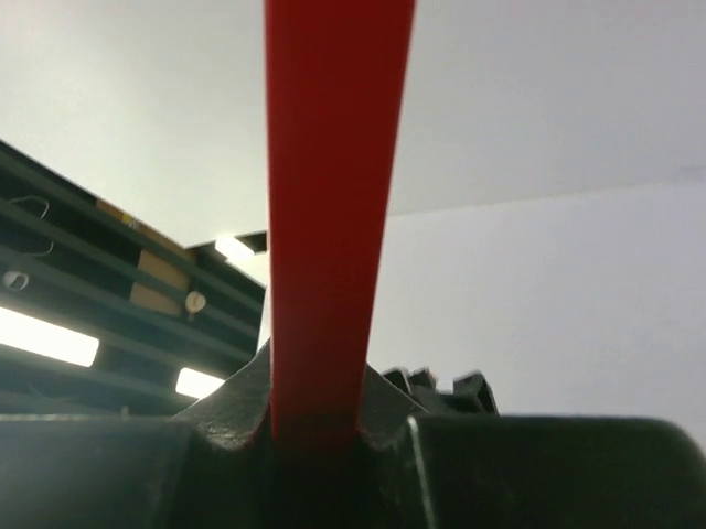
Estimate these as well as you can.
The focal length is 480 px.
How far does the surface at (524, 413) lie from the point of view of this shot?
About 75 cm.
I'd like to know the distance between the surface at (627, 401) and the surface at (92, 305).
approx 244 cm
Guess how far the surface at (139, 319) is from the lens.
I'd say 269 cm.
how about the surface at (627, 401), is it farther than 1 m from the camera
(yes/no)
no
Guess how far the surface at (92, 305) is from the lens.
I'd say 240 cm.
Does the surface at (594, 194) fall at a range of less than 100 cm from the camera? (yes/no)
yes
